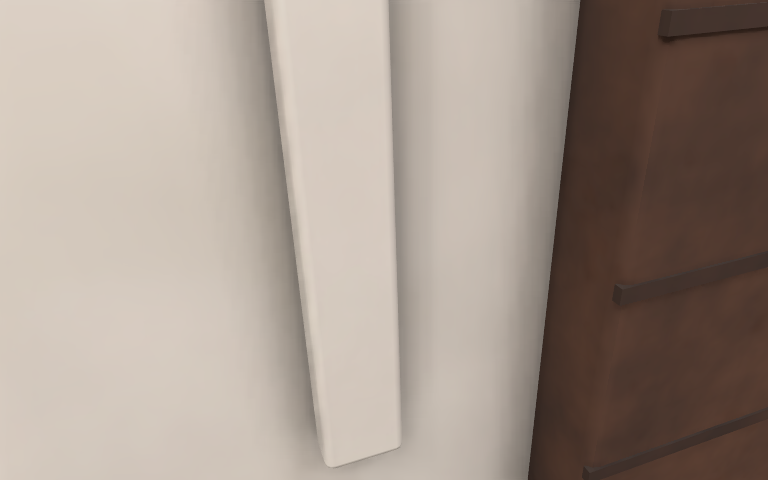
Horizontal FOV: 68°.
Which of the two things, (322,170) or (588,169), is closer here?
(322,170)

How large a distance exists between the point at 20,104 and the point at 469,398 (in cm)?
35.5

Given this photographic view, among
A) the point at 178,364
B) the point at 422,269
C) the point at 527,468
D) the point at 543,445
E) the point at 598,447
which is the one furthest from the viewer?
the point at 527,468

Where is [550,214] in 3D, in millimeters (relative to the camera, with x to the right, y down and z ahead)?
(117, -18, 401)

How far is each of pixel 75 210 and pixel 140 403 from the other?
0.430ft

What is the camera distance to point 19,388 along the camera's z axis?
323mm

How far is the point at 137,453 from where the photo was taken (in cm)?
36.8

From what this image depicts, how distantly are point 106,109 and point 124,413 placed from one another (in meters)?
0.188

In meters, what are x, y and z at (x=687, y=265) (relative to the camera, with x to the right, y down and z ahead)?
(0.194, 0.016, 0.366)

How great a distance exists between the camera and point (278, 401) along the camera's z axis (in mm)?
389

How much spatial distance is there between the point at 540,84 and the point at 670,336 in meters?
0.194

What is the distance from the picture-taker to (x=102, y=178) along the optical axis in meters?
0.291

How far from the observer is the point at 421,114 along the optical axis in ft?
1.101

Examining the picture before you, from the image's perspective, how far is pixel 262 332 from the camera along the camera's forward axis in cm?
36.1

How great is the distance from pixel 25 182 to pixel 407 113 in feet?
0.662

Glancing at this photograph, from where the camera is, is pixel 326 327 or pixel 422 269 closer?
pixel 326 327

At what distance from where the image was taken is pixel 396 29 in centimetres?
31.0

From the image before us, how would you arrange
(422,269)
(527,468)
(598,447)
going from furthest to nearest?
(527,468), (598,447), (422,269)

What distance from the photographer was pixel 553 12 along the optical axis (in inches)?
13.26

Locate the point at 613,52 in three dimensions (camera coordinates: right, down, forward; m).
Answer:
(0.129, -0.106, 0.322)

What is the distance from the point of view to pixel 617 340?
375 millimetres

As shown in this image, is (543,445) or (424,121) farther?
(543,445)
